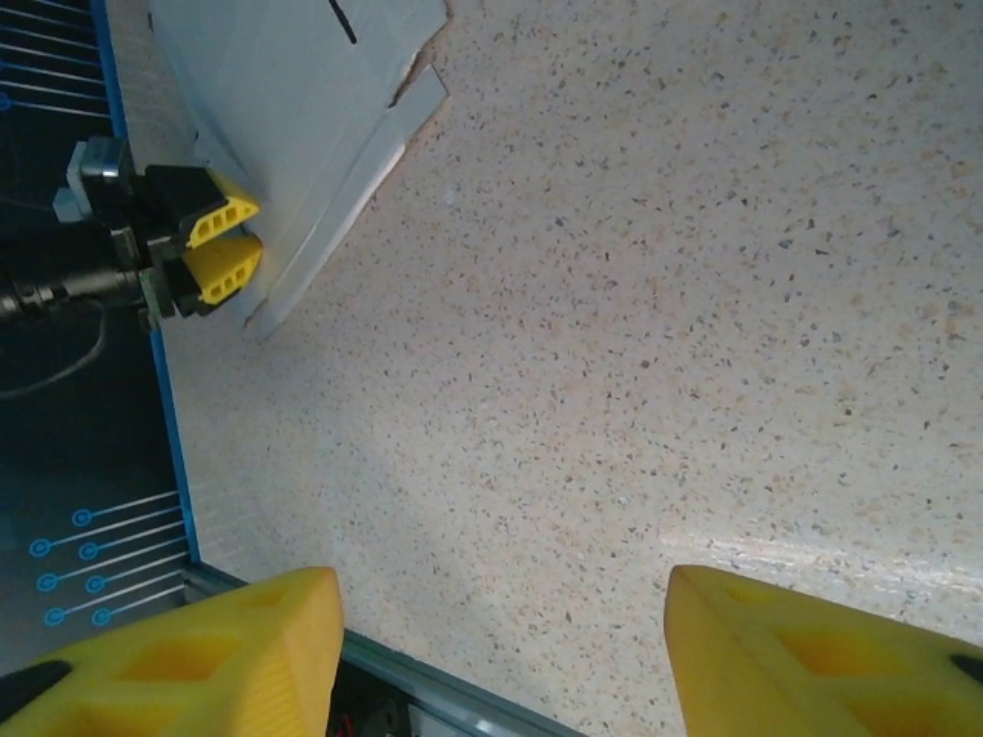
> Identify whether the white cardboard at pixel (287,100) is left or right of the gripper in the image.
Left.
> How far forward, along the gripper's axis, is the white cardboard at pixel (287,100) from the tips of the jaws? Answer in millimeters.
Roughly 374 millimeters.
